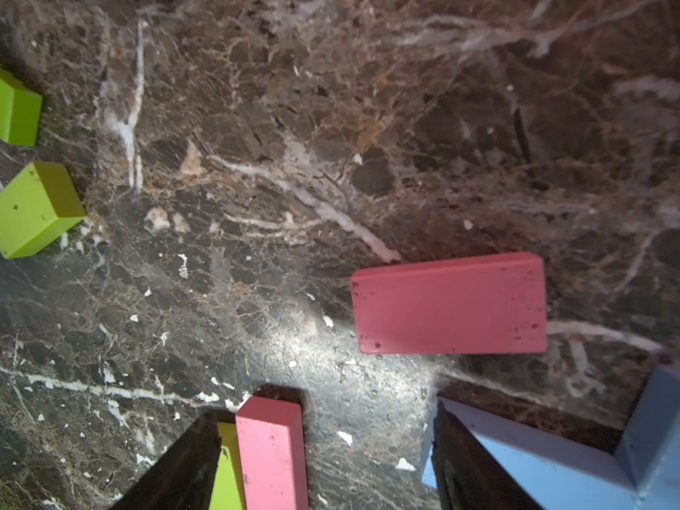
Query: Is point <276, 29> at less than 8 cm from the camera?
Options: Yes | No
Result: No
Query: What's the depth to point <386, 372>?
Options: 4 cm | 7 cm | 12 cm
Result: 12 cm
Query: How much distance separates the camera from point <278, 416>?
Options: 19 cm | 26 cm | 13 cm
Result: 13 cm
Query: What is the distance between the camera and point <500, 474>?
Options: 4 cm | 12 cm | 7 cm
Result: 7 cm
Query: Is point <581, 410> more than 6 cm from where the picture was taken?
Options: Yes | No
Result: Yes
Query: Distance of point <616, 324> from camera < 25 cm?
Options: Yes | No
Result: Yes
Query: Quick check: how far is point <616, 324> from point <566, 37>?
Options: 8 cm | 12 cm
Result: 8 cm
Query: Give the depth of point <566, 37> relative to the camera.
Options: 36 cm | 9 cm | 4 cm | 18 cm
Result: 9 cm
